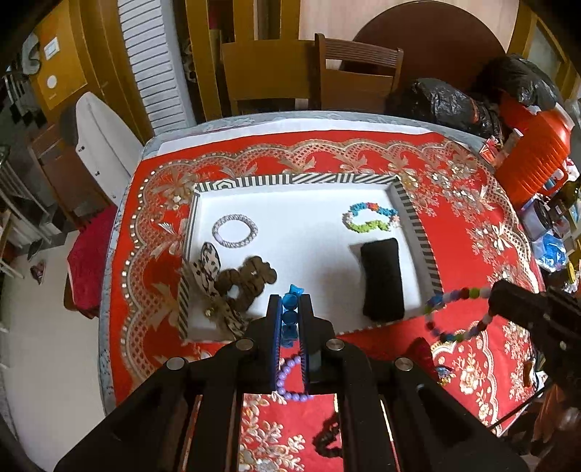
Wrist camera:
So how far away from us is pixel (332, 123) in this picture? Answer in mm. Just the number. 465
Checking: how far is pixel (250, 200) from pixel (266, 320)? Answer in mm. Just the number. 265
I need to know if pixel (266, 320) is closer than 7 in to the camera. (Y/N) Y
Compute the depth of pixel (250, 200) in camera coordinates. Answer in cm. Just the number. 33.8
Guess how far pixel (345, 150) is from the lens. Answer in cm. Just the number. 41.6
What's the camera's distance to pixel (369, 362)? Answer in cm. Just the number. 7.0
